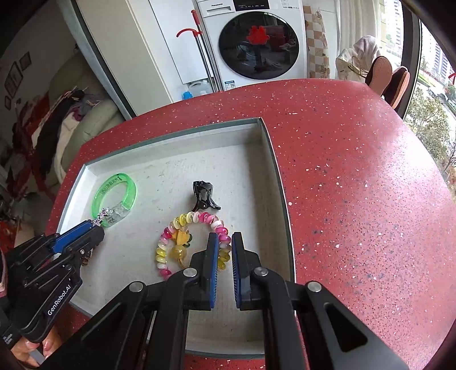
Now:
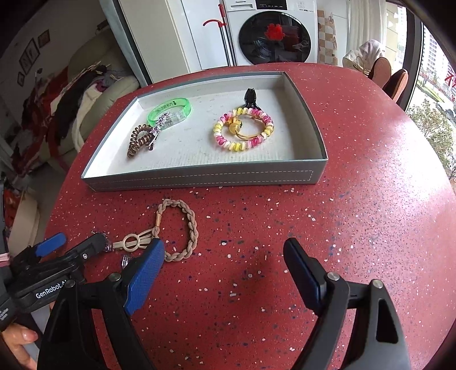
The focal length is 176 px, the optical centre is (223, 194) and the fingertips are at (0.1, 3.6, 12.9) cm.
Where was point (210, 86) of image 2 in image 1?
[159, 149]
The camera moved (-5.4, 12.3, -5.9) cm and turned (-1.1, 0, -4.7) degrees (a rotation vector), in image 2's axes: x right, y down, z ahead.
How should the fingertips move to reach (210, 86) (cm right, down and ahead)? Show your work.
Same point in image 1: (159, 149)
Lens distortion: too large to triangulate
Depth: about 26.6 cm
Right of the camera: about -2.3 cm
Down from the camera: about -19.0 cm
From the fingertips = (right, down, depth) - fingertips = (-2.3, -19.0, 26.6) - (0.1, 3.6, 12.9) = (-2.4, -22.6, 13.7) cm
If I closed now, would that point be between the fingertips? no
